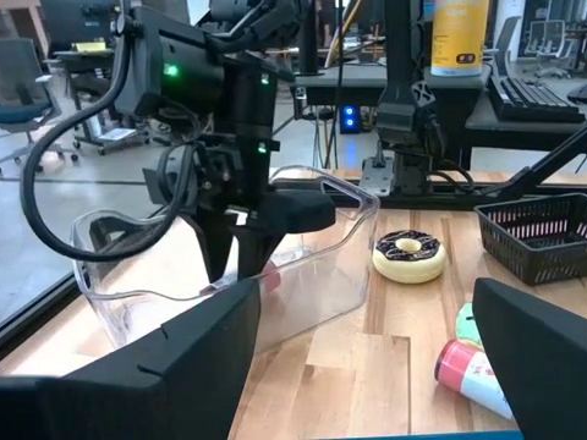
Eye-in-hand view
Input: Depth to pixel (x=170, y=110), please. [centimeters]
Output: 30.2
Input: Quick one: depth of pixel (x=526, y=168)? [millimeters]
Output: 538
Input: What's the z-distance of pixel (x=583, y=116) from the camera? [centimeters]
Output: 70.6
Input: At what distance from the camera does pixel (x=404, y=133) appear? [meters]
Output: 0.528
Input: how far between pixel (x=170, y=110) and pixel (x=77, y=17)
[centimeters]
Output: 437.6
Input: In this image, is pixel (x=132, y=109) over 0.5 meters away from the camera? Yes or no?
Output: no
